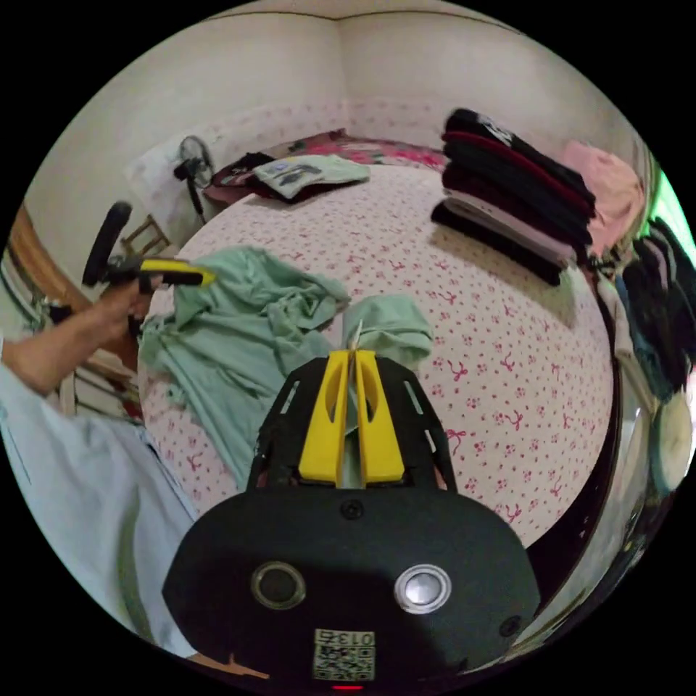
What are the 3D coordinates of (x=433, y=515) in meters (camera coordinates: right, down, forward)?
(0.023, 0.044, 0.042)

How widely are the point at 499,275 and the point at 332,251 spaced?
13.99 inches

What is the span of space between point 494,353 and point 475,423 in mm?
115

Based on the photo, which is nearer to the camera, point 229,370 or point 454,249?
point 229,370

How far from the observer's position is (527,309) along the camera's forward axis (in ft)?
0.987

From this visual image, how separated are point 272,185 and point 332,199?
0.201 m

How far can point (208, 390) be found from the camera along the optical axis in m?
0.261

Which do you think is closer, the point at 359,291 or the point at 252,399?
the point at 252,399

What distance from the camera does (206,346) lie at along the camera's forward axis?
28.7 cm

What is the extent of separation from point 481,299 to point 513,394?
6.92 inches

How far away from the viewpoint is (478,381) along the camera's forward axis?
24.9 centimetres

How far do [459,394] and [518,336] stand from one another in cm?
17.0

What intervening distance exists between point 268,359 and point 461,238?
0.496 m

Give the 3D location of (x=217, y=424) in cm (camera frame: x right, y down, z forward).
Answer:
(-18.1, 9.7, 23.7)

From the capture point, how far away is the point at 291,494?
4.7cm

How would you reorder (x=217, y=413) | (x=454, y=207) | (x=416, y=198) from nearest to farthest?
(x=217, y=413) → (x=454, y=207) → (x=416, y=198)

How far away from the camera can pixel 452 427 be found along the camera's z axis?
226 mm

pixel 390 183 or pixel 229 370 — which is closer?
pixel 229 370

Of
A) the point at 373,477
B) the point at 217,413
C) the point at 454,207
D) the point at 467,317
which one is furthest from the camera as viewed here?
the point at 454,207

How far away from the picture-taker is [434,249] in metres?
0.378

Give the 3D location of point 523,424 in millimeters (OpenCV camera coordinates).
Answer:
(250, 101, 215)

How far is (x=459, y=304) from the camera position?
308 millimetres

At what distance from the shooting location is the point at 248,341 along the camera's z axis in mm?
292
